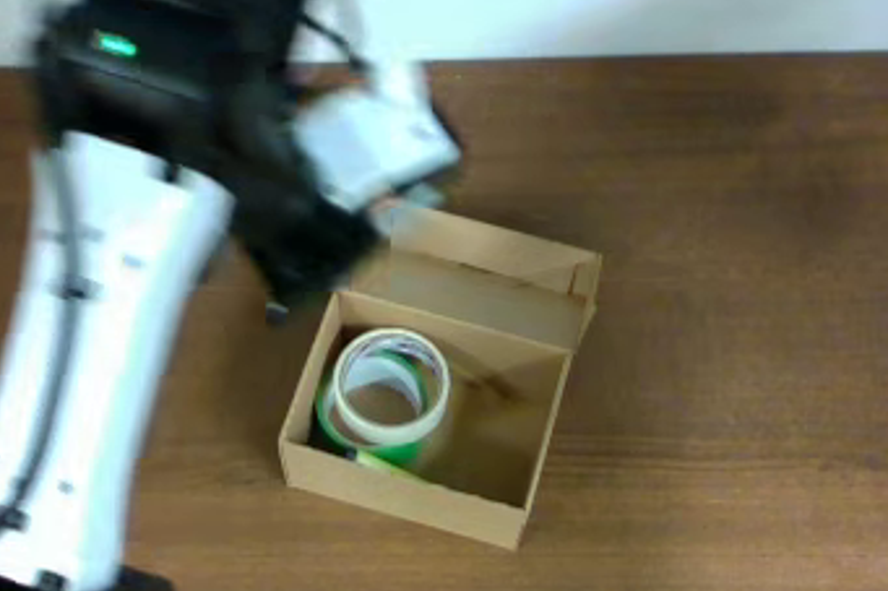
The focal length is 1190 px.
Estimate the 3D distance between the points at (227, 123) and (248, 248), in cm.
16.2
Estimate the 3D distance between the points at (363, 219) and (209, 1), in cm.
13.9
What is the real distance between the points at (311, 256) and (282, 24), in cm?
12.1
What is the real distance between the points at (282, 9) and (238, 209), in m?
0.096
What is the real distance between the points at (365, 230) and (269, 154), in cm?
7.2
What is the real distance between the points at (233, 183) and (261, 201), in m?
0.028
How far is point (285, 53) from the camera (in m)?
0.560
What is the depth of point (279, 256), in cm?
63.0
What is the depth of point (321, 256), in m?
0.622
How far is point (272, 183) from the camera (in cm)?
58.0
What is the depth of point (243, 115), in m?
0.493
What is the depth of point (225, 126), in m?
0.481
